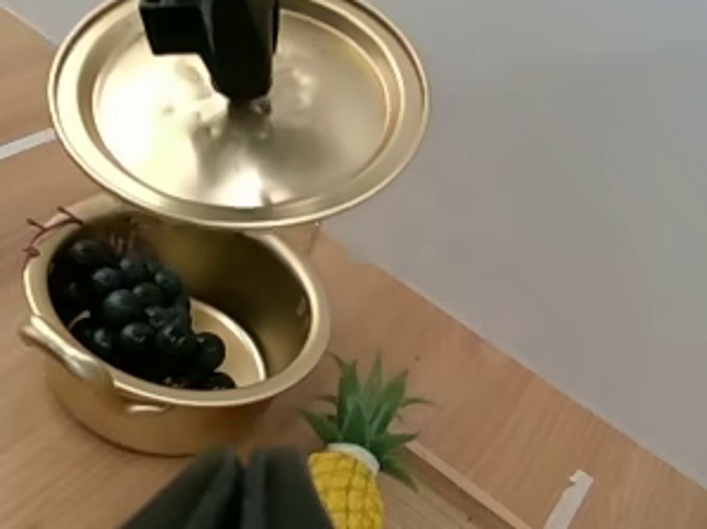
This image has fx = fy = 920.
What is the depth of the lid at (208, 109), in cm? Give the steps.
Real span ≈ 17.1 cm
Opposite edges: (55, 125), (425, 87)
Span in the image = √((425 - 55)² + (125 - 87)²) = 372 px
Distance = focal length × real span / span in the image = 920 × 17.1 / 372 = 42.3 cm
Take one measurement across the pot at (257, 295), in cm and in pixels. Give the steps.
Real span ≈ 14.6 cm
Opposite edges: (30, 300), (311, 369)
Span in the image = √((311 - 30)² + (369 - 300)²) = 289 px
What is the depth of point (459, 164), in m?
0.620
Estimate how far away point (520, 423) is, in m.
0.604
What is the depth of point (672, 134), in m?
0.537
